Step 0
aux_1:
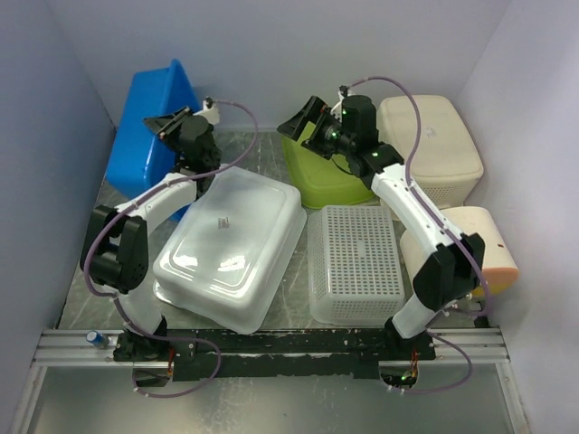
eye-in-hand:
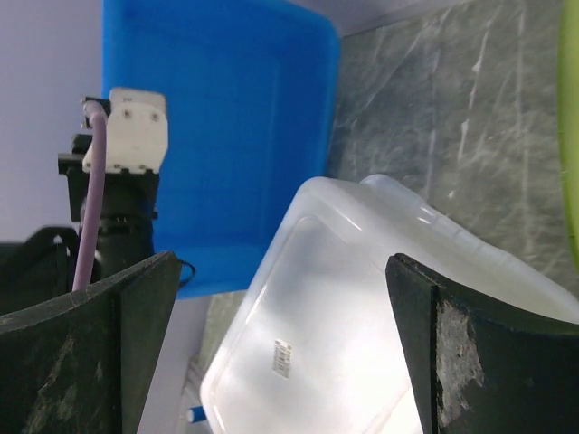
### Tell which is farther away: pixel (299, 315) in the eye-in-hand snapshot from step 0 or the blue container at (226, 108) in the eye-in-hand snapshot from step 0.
The blue container at (226, 108) in the eye-in-hand snapshot from step 0.

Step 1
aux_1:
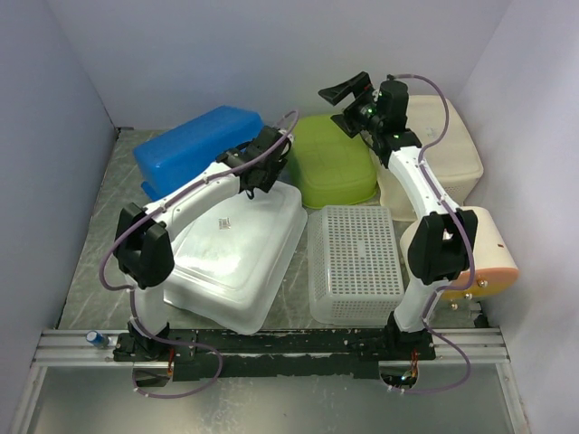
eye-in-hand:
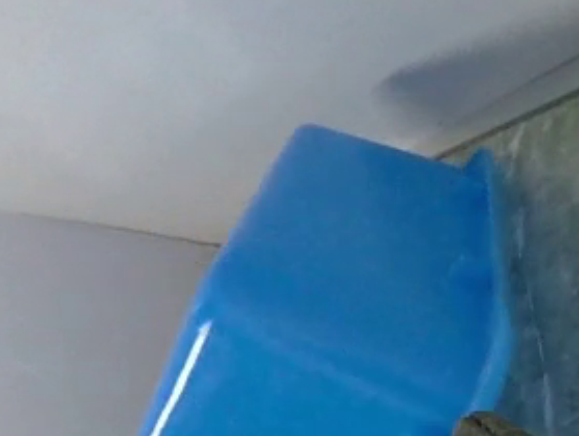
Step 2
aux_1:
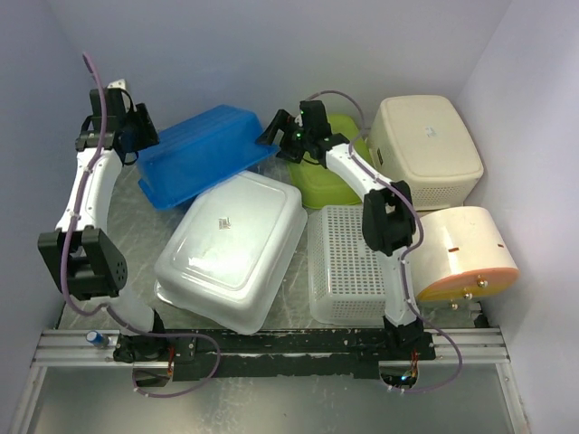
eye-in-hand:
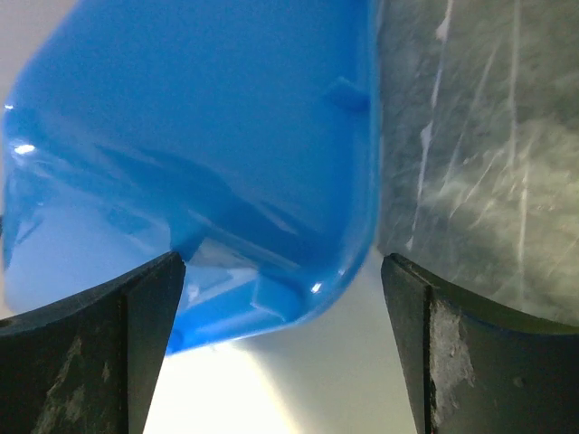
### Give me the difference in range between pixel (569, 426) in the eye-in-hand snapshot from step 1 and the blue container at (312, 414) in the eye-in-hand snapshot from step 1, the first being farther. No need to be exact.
~12 centimeters.

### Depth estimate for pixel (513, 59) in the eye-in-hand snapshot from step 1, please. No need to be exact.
~53 centimeters.

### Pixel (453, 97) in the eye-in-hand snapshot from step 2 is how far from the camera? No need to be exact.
~24 centimeters.

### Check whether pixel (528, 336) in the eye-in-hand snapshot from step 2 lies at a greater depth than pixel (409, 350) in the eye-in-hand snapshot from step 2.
No.

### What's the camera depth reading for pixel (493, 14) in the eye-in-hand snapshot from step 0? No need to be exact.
~42 centimeters.

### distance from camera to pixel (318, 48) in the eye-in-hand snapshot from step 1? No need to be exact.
~52 centimeters.

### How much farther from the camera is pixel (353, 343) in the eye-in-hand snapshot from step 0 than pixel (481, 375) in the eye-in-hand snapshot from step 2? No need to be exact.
25 centimeters.

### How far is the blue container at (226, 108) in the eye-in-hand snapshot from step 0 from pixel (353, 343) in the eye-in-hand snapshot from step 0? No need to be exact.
~40 centimeters.

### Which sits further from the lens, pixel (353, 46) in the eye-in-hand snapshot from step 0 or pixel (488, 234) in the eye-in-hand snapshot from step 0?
Pixel (353, 46) in the eye-in-hand snapshot from step 0.

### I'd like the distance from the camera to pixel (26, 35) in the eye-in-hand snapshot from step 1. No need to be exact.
~51 centimeters.

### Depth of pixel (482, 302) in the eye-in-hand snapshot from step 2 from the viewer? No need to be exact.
~9 centimeters.

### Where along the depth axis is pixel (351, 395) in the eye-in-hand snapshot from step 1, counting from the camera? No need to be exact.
~34 centimeters.

